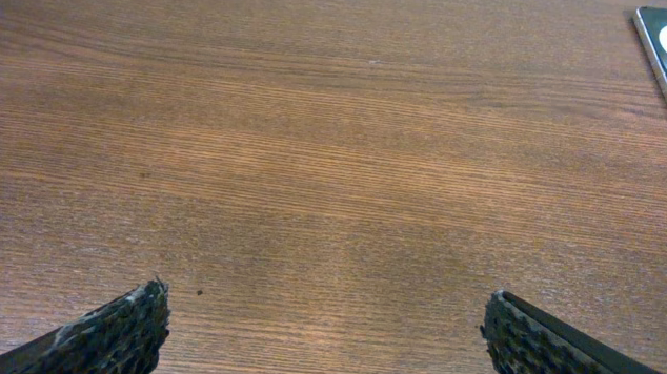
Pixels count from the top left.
From the lens, the point at [32, 325] is about 6.8 in away.
The camera is separated from the point at [581, 86] by 10.4 in.
From the point at [581, 86] to the point at [480, 260] it is 6.9 in.
